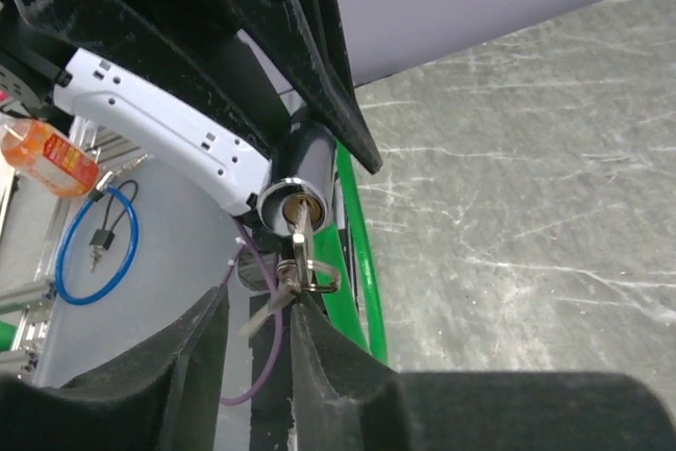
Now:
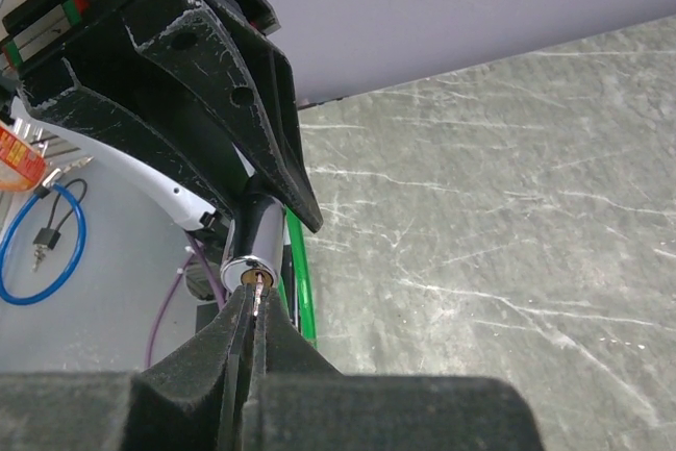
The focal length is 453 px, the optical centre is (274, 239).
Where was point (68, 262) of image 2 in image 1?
[122, 261]
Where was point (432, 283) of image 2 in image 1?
[503, 260]
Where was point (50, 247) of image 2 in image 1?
[105, 247]
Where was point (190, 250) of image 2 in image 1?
[240, 241]
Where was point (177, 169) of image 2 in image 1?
[206, 98]
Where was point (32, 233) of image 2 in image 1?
[89, 235]
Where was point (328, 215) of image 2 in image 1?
[383, 196]
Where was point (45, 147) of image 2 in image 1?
[98, 153]
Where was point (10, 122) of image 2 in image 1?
[65, 130]
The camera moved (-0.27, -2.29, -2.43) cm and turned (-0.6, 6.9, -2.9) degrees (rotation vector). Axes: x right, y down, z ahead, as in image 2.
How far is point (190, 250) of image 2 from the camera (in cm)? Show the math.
Match in image 1: (240, 241)
Lens distortion: small
Without the rotation = (240, 241) rotated by (0.6, -6.9, 2.9) degrees = (184, 233)
Parallax in y = 233 − 250 = -17 px
Pixels from centre = 233 − 239 = -6 px
Depth = (focal length × move down − pixels from centre × move ahead) ÷ parallax = (453 × (-2.29) − (-6) × (-2.43)) ÷ (-17) = (-1037.37 − 14.58) ÷ (-17) = -1051.95 ÷ (-17) = 61.9 cm
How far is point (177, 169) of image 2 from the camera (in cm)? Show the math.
Match in image 1: (206, 98)
Lens distortion: small
Without the rotation = (206, 98) rotated by (0.6, -6.9, 2.9) degrees = (156, 84)
Parallax in y = 84 − 169 = -85 px
Pixels from centre = 84 − 239 = -155 px
Depth = (focal length × move down − pixels from centre × move ahead) ÷ parallax = (453 × (-2.29) − (-155) × (-2.43)) ÷ (-85) = (-1037.37 − 376.65) ÷ (-85) = -1414.02 ÷ (-85) = 16.6 cm
